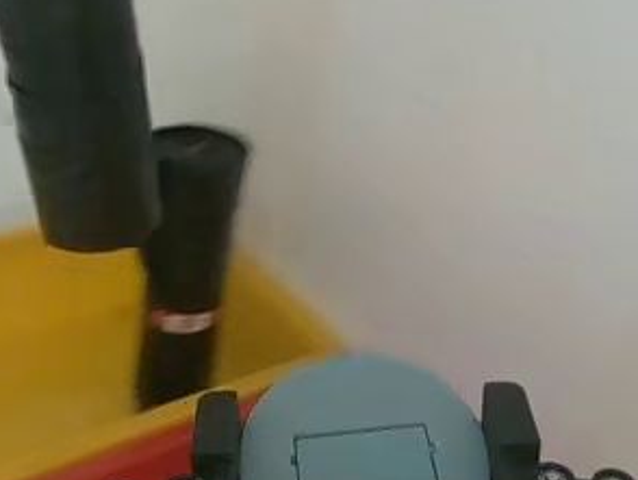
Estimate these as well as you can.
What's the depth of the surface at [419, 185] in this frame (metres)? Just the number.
0.394
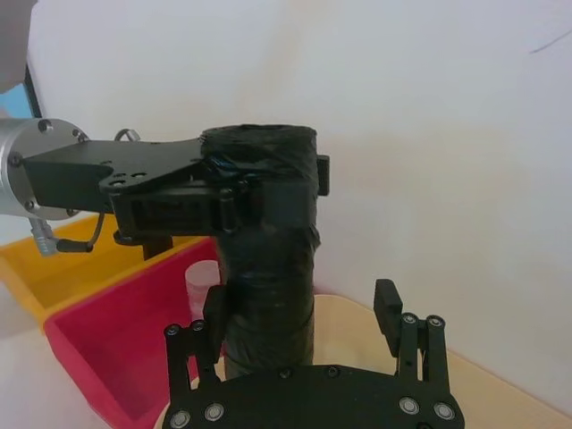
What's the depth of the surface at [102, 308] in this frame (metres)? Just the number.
0.400
